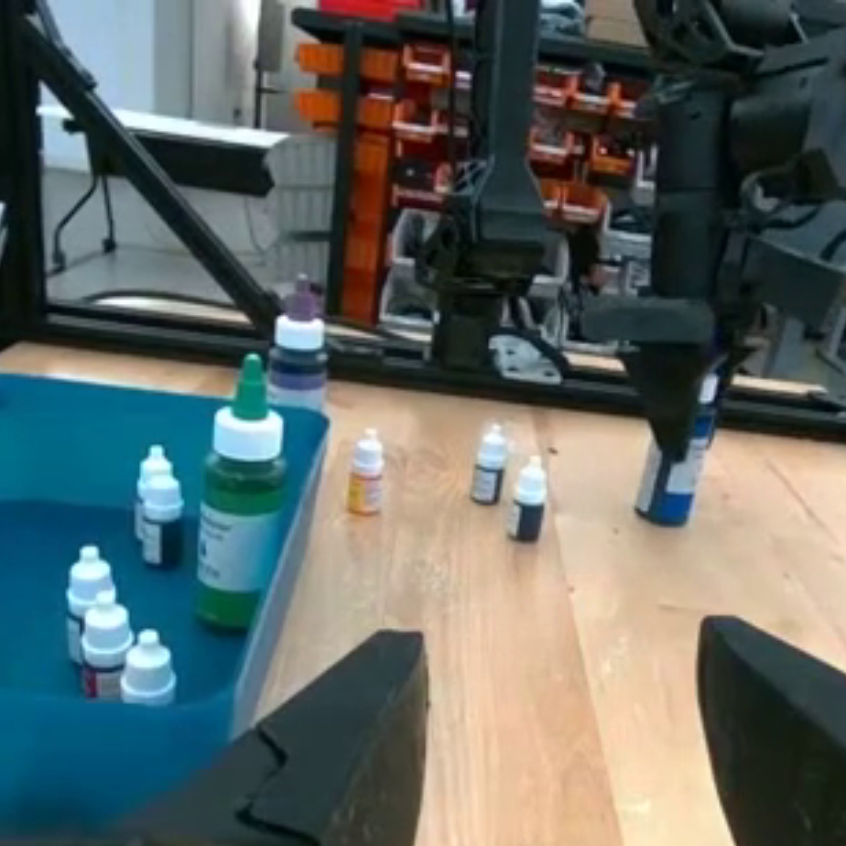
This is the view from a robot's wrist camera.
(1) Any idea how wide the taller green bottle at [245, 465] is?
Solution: A grasp on the taller green bottle at [245, 465] requires a jaw opening of about 29 millimeters.
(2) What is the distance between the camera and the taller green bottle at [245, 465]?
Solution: The taller green bottle at [245, 465] has a depth from the camera of 344 millimeters.
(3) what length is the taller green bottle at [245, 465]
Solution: Lengthwise, the taller green bottle at [245, 465] comes in at around 112 millimeters.
